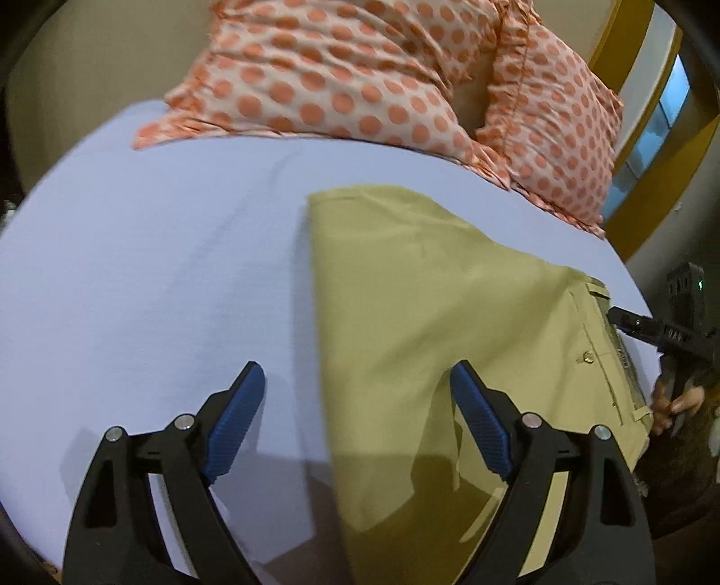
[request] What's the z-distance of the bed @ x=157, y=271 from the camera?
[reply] About 12.9 centimeters from the camera.
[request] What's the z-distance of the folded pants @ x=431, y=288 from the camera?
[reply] About 14.3 centimeters from the camera.
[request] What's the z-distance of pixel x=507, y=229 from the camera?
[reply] About 28.6 centimeters from the camera.
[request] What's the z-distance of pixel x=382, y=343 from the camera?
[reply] About 12.1 centimeters from the camera.
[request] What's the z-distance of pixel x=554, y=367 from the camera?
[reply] About 14.8 centimeters from the camera.
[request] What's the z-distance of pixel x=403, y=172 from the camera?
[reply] About 28.1 centimeters from the camera.
